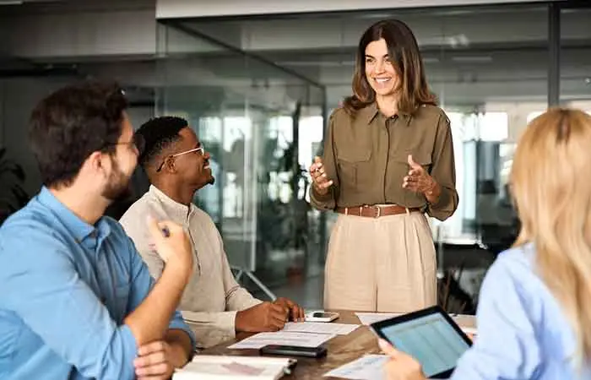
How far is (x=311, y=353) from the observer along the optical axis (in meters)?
2.17

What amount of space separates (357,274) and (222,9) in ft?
12.4

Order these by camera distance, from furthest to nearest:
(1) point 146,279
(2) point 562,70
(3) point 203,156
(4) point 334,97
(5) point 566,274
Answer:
(4) point 334,97
(2) point 562,70
(3) point 203,156
(1) point 146,279
(5) point 566,274

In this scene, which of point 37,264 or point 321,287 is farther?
point 321,287

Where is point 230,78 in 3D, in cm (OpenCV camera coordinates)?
(-54, -93, 746)

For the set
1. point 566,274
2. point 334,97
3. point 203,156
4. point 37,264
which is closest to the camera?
point 566,274

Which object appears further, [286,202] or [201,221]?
[286,202]

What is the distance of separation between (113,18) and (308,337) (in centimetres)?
632

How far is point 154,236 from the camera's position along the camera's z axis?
201 centimetres

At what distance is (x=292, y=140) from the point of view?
25.0ft

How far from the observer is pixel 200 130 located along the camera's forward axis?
7348 mm

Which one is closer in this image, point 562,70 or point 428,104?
point 428,104

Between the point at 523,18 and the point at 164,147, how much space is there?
4.16 metres

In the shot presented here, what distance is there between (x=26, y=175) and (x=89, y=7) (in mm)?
2127

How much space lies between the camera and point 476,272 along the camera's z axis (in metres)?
6.96

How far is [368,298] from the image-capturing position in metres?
3.32

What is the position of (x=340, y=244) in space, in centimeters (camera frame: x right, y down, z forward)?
(17, 21, 337)

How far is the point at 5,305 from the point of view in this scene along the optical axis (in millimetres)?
1873

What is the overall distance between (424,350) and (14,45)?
770 cm

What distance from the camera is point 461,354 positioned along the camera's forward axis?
1987 millimetres

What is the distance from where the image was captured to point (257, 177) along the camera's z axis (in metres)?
7.60

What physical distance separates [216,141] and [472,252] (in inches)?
89.6

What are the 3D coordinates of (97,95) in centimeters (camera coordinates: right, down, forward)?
(-44, -21, 198)
